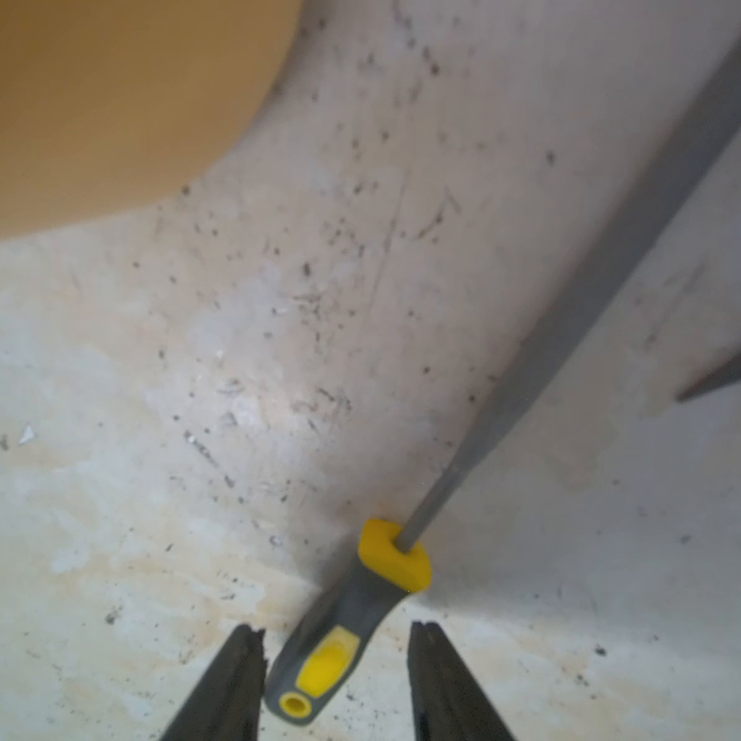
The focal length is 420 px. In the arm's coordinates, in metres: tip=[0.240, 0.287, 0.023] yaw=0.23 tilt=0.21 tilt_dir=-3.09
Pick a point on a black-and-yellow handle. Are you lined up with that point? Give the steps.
Black-and-yellow handle: at (320, 654)
Where the gripper would land: (342, 624)
Error right in the picture ≈ -0.004 m
Error up in the picture ≈ -0.004 m
Picture right, in the arm's axes = (cos(yaw), sin(yaw)) = (cos(0.23), sin(0.23)) = (0.974, 0.228)
Picture up, in the arm's axes = (-sin(yaw), cos(yaw)) = (-0.228, 0.974)
Move = error right × picture right + error up × picture up = -0.004 × (0.974, 0.228) + (-0.004) × (-0.228, 0.974) = (-0.003, -0.005) m
Goal = tip + move = (0.240, 0.287) + (-0.003, -0.005) = (0.237, 0.282) m
Distance to move = √((-0.003)² + (-0.005)²) = 0.006 m
Lined up (within 0.02 m)? 0.006 < 0.02, so yes
